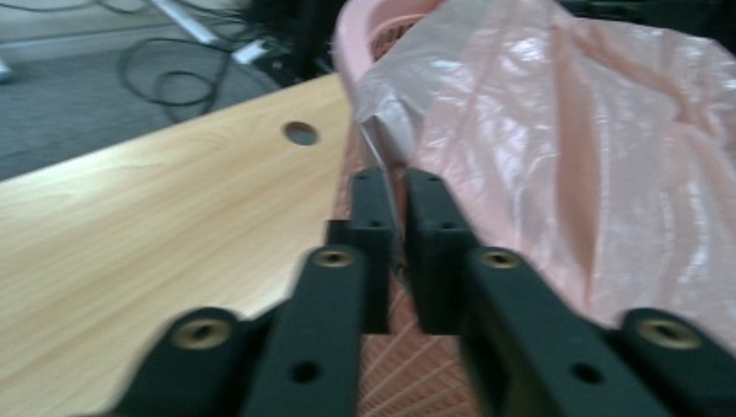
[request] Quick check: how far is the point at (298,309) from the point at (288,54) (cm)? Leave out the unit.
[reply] 182.0
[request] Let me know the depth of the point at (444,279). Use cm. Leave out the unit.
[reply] 8.4
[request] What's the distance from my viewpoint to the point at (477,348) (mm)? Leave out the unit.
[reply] 76
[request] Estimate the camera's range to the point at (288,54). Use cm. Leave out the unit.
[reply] 170.5
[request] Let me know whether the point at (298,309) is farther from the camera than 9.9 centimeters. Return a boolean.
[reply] false
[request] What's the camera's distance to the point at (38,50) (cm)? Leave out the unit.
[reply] 132.3
